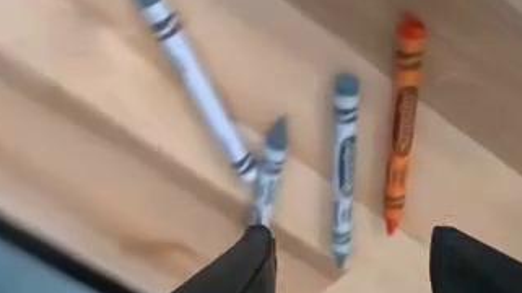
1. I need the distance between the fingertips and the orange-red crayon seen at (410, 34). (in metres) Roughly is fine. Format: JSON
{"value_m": 0.09}
